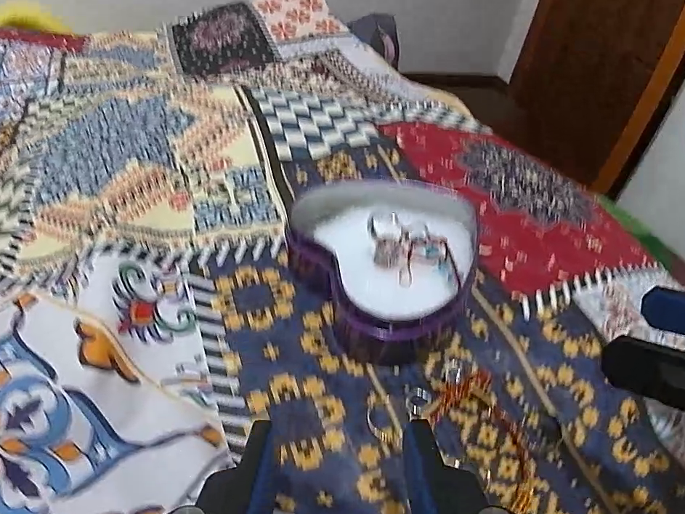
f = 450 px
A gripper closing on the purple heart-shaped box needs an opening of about 9.1 centimeters.
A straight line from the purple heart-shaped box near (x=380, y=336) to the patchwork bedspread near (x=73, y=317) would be 13.8 centimeters long.
